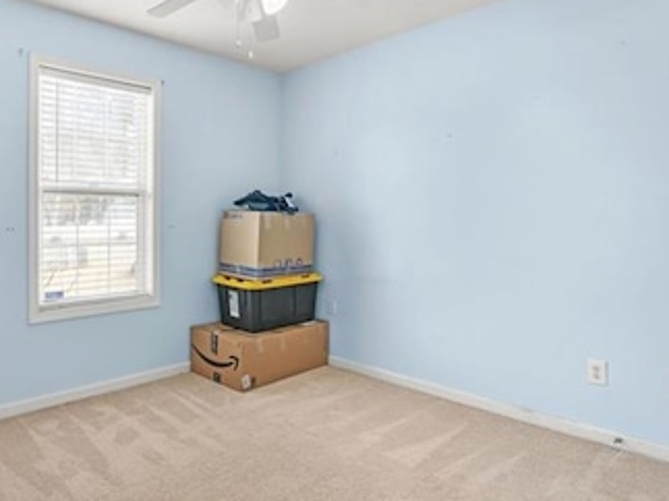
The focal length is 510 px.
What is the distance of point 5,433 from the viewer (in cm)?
253

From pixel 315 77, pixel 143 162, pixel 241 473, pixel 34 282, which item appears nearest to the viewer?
pixel 241 473

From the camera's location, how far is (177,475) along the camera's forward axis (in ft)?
7.53

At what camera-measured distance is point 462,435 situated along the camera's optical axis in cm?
296

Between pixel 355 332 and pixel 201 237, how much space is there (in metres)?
1.38

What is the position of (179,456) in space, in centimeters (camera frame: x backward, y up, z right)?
(-247, -101, -78)

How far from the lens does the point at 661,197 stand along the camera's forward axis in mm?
2757

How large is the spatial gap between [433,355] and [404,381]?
308 mm

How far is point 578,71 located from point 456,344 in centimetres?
173

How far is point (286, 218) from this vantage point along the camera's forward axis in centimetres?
385

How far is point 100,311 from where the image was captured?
125 inches

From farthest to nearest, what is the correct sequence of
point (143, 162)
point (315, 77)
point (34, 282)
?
point (315, 77)
point (143, 162)
point (34, 282)

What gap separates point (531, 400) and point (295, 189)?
2309mm

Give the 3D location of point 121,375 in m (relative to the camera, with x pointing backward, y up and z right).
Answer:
(-3.32, -0.85, -1.47)

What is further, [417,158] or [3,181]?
[417,158]

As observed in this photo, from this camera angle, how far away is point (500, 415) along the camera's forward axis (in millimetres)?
3283

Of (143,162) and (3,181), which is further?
(143,162)

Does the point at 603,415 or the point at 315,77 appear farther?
the point at 315,77

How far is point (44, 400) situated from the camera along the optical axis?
289cm

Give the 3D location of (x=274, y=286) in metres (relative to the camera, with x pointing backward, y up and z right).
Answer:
(-3.71, -0.26, -0.48)

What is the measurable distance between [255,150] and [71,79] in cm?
161

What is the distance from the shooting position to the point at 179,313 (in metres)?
3.70

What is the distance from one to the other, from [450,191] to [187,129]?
6.31 ft
